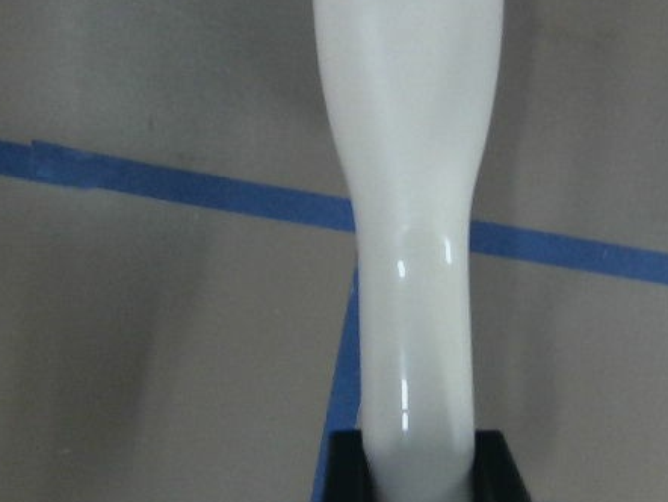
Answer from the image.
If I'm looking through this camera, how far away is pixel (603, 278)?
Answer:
21.6 cm
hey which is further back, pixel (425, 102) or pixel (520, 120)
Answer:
pixel (520, 120)
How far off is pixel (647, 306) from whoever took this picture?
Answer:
21.8 cm
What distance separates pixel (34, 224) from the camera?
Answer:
20.7 cm
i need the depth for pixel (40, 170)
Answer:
20.3 cm
